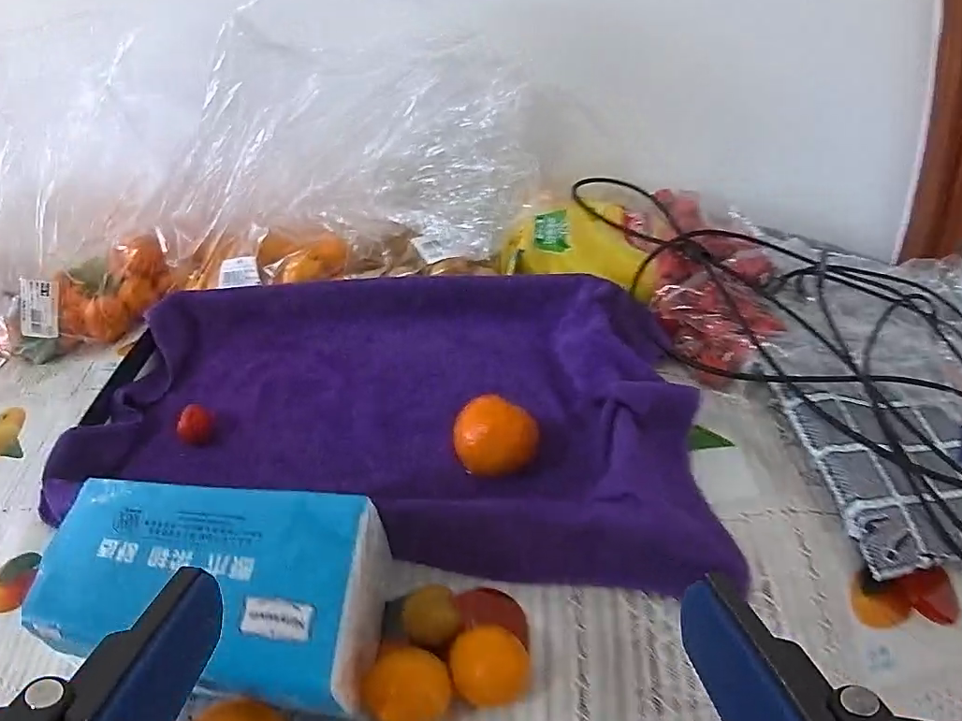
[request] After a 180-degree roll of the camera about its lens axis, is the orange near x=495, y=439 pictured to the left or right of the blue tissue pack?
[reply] Left.
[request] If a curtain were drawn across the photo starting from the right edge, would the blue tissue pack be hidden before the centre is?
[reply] No.
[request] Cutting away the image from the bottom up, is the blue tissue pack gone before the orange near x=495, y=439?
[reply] Yes.
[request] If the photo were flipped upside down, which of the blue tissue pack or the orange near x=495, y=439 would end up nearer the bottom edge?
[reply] The orange.
